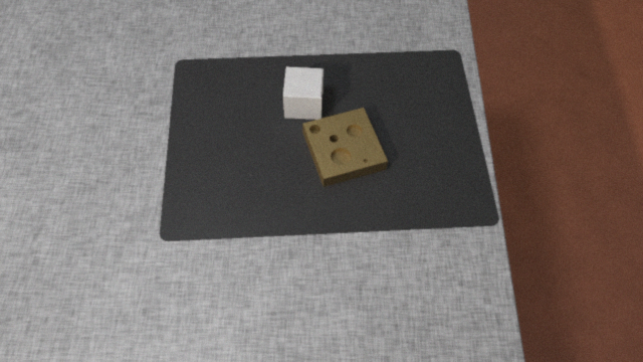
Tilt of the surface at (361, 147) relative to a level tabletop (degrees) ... 0 deg
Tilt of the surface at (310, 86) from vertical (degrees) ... 90 deg
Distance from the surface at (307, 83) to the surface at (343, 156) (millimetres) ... 101 millimeters
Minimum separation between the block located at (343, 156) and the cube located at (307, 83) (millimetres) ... 11 millimeters
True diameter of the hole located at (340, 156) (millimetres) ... 25 millimeters
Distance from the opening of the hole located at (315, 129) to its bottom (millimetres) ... 12 millimeters
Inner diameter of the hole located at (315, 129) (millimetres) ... 14 millimeters
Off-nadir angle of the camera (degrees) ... 30 deg
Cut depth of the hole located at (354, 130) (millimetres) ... 7 millimeters
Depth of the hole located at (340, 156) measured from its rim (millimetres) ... 9 millimeters
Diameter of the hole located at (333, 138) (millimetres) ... 11 millimeters
